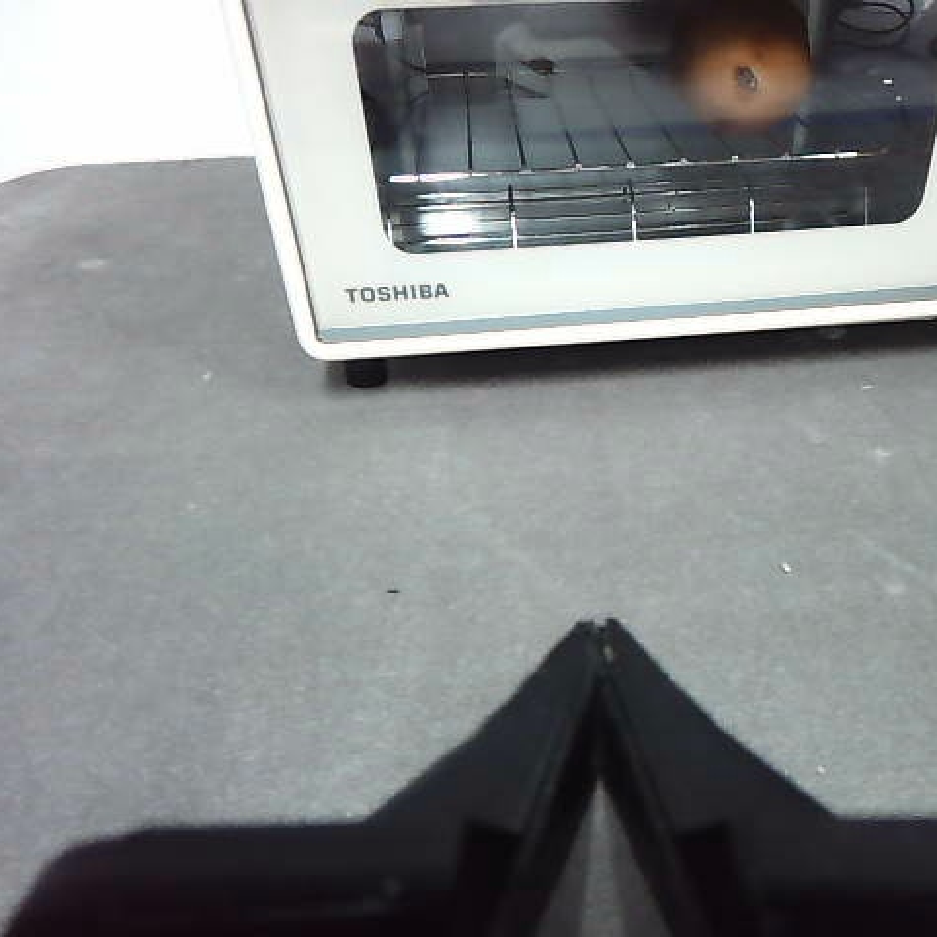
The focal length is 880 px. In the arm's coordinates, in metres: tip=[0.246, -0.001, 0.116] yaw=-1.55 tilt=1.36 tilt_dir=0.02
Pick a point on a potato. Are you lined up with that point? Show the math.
Potato: pixel (742, 73)
Spot straight below the gripper: below the image
Error right in the image ~ 0.057 m
Error up in the image ~ 0.275 m
Image right, in the arm's axes = (cos(yaw), sin(yaw)) = (cos(-1.55), sin(-1.55)) = (0.021, -1.000)
Image up, in the arm's axes = (-sin(yaw), cos(yaw)) = (1.000, 0.021)
Move = error right * image right + error up * image up = 0.057 * (0.021, -1.000) + 0.275 * (1.000, 0.021) = (0.276, -0.051) m
New position = tip + move = (0.246, -0.001) + (0.276, -0.051) = (0.522, -0.052) m
Distance to move = sqrt(0.276**2 + (-0.051)**2) = 0.281 m
Lined up (within 0.02 m)? 0.281 >= 0.02, so no
